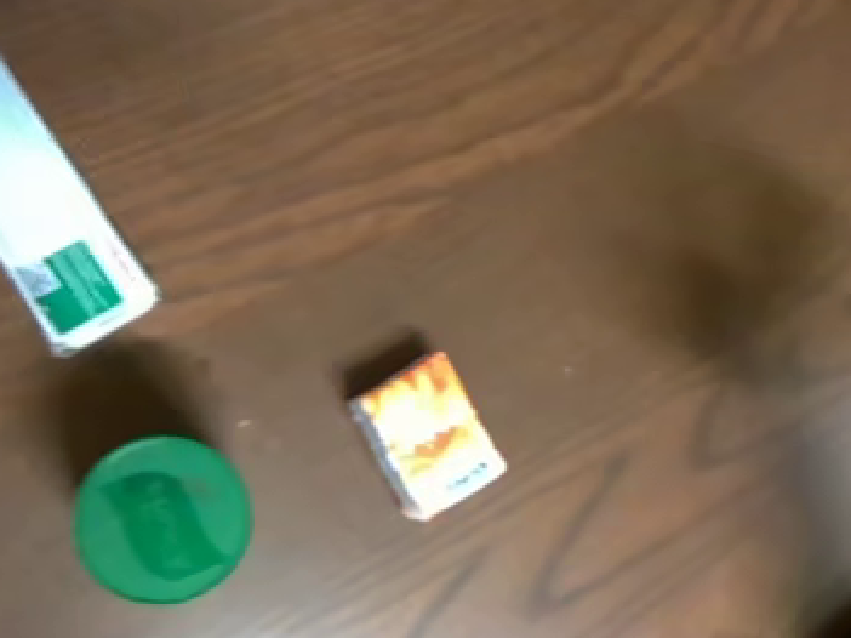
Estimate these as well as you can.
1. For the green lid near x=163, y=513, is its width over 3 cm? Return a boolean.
true
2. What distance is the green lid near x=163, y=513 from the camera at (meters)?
0.302 m
